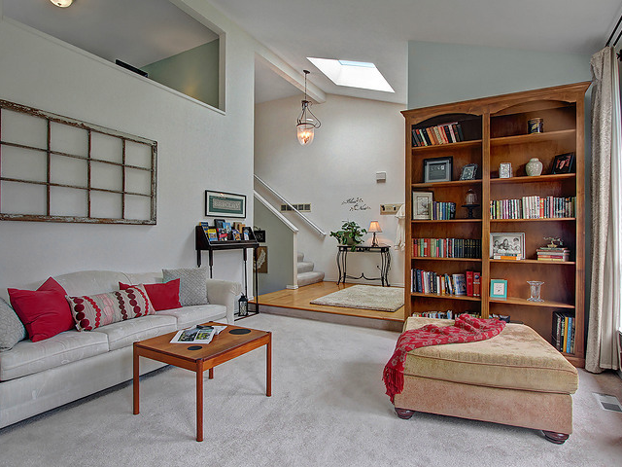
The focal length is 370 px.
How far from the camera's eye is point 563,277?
3.55 meters

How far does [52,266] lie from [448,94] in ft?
14.1

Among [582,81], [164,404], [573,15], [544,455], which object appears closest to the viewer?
[544,455]

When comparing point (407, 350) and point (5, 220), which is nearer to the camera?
point (407, 350)

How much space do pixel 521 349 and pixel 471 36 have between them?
3.15 meters

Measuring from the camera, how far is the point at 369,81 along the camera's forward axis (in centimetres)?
662

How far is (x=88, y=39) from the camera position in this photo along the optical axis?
5116mm

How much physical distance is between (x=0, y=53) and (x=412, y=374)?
3.76 m

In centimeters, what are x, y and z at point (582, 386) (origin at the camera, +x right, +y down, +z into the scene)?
(208, 117, 282)

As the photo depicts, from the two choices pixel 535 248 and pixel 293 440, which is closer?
pixel 293 440

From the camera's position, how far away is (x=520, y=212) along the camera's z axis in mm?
3542

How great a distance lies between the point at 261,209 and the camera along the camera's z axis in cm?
690

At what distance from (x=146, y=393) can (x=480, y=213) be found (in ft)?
11.4

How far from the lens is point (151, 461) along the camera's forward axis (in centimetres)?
182

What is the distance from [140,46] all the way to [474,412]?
6.09m

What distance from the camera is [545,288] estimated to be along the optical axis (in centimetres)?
361

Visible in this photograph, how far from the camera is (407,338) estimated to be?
8.26 feet

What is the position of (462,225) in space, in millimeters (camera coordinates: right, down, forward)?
(1657, -91, 4029)

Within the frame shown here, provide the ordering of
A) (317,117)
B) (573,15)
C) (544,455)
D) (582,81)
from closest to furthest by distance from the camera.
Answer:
(544,455) → (573,15) → (582,81) → (317,117)

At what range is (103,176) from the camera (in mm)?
3497

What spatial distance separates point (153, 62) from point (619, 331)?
6.83 metres

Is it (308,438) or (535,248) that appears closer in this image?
(308,438)

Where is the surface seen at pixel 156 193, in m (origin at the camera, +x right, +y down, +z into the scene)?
(-1.70, -0.44, 4.03)
